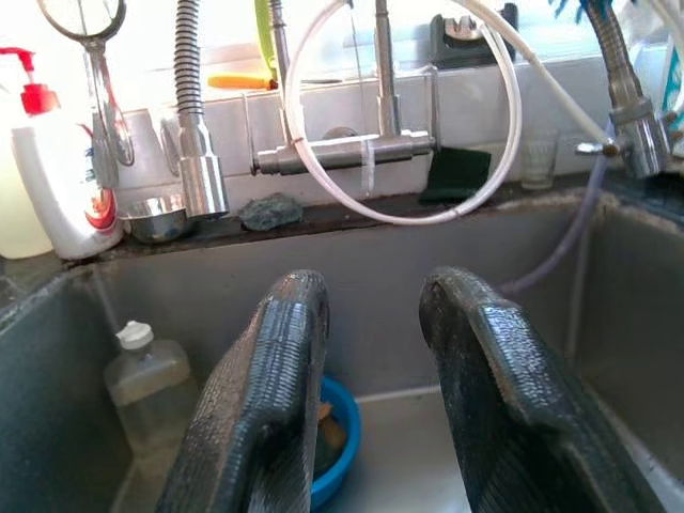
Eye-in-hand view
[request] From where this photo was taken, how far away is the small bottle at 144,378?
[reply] It's 40.5 centimetres away.
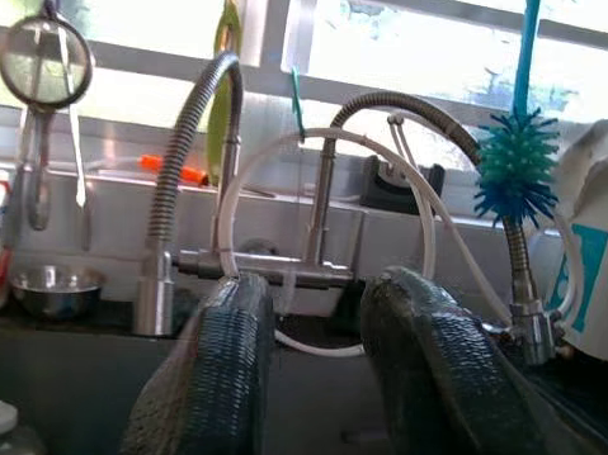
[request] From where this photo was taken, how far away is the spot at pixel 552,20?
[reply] It's 58.9 centimetres away.
